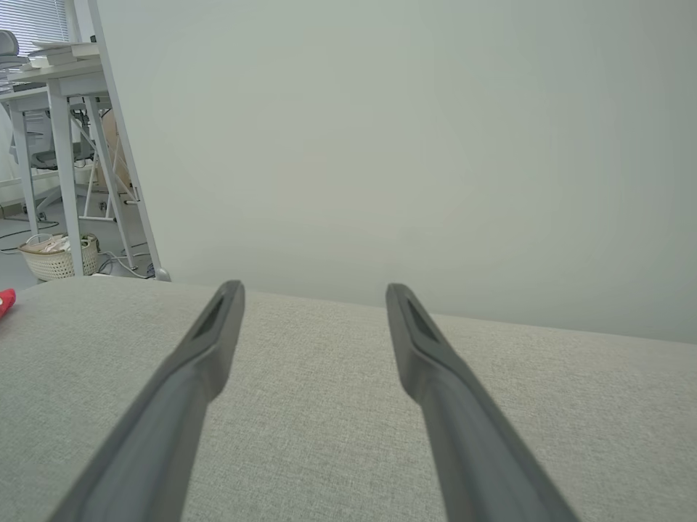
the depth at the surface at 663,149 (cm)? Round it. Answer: The depth is 47 centimeters.
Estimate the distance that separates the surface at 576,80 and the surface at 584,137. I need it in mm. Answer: It's about 71 millimeters.
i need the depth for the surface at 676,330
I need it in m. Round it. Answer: It's 0.55 meters away.
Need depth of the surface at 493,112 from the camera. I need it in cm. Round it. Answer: I'd estimate 50 centimeters.
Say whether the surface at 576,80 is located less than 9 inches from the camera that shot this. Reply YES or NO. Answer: NO
